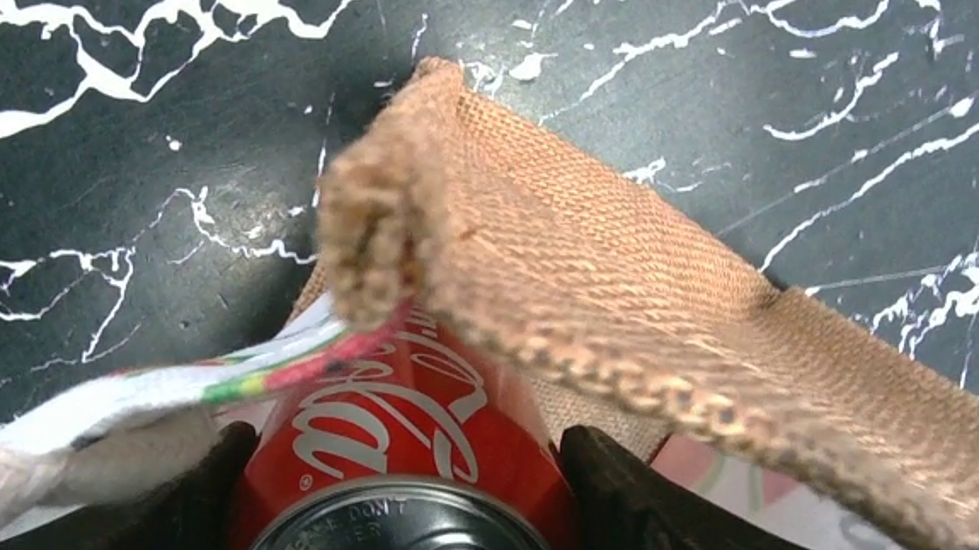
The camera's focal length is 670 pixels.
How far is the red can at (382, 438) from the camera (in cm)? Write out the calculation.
Physical size ≈ 4.9 cm
Endpoints: (263, 439), (547, 437)
Size in the image = √((547 - 263)² + (439 - 437)²) = 284 px
Depth = focal length · physical size / size in the image = 670 · 4.9 / 284 = 11.6 cm
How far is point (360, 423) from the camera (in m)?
0.10
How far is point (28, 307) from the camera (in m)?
0.20
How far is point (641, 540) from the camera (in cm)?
8.9
